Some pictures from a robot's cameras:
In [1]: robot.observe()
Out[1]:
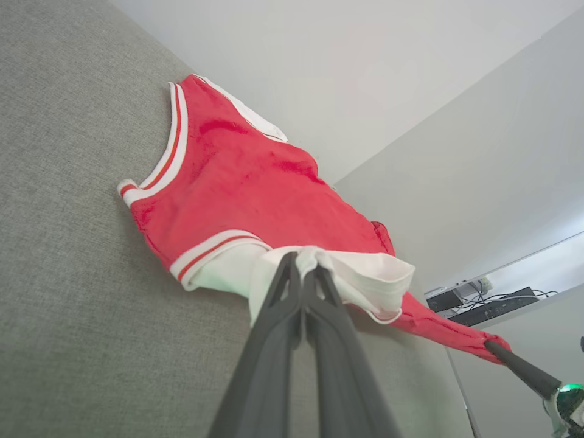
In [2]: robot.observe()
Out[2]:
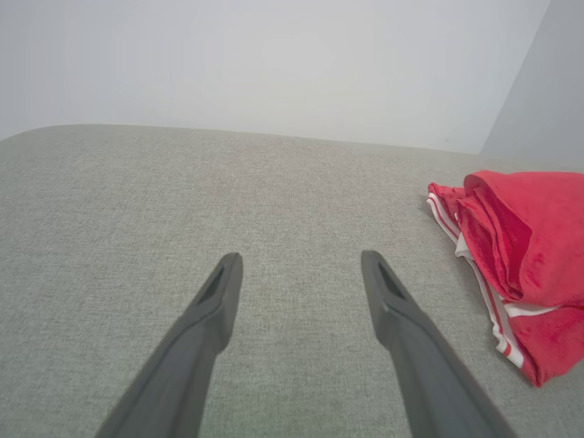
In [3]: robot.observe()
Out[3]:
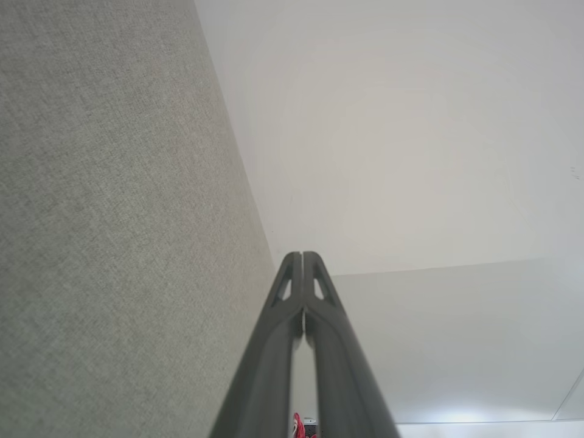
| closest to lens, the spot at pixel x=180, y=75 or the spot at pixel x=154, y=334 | the spot at pixel x=154, y=334 |
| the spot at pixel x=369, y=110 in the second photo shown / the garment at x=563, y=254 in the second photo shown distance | 506 mm |
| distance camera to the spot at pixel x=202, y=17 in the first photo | 490 mm |
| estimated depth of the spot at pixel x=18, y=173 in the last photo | 125 mm |
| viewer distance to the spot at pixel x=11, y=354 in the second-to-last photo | 175 mm |
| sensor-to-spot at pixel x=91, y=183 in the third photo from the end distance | 187 mm |
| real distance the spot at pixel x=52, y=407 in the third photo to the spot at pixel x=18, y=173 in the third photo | 105 mm |
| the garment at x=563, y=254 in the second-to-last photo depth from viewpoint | 206 mm |
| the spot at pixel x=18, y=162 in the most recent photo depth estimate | 125 mm |
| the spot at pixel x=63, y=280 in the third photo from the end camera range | 155 mm |
